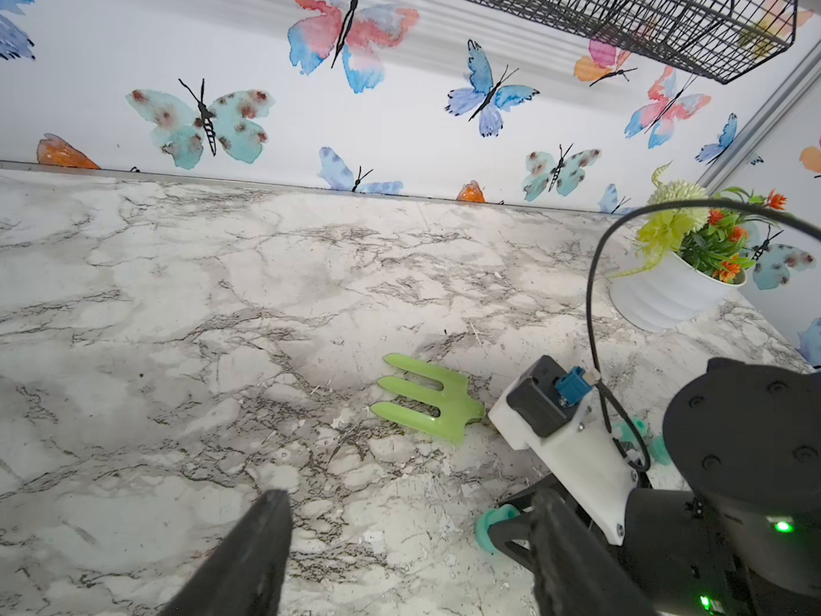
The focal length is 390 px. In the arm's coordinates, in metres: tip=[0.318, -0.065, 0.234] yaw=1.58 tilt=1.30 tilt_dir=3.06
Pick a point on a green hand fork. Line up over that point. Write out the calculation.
Green hand fork: at (460, 410)
Going straight down, the gripper lands: below the image
Offset right in the image ≈ 0.117 m
Offset up in the image ≈ 0.158 m
Image right, in the arm's axes = (cos(yaw), sin(yaw)) = (cos(1.58), sin(1.58)) = (-0.009, 1.000)
Image up, in the arm's axes = (-sin(yaw), cos(yaw)) = (-1.000, -0.009)
Move = offset right × image right + offset up × image up = 0.117 × (-0.009, 1.000) + 0.158 × (-1.000, -0.009) = (-0.159, 0.116) m
Goal = tip + move = (0.318, -0.065) + (-0.159, 0.116) = (0.159, 0.051) m
Distance to move = √((-0.159)² + 0.116²) = 0.197 m
Lined up before moving (within 0.02 m)? 0.197 ≥ 0.02, so no
